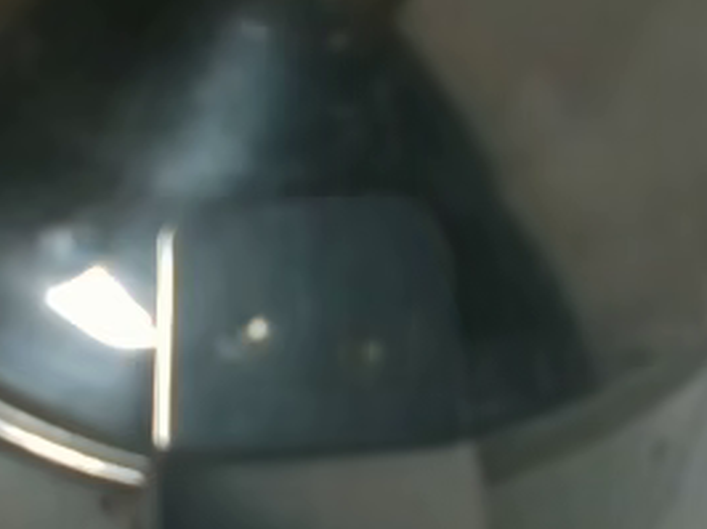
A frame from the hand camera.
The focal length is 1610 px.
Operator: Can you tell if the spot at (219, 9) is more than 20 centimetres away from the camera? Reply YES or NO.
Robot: NO
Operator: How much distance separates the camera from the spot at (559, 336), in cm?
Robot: Roughly 12.9 centimetres from the viewpoint.
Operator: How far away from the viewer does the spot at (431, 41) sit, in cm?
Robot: Looks like 12.9 centimetres.
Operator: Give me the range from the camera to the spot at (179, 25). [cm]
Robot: It's about 12.7 centimetres away.
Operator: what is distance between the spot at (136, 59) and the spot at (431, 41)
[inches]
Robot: Somewhere around 0.9 inches.
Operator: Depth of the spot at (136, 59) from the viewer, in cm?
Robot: It's 12.6 centimetres away.
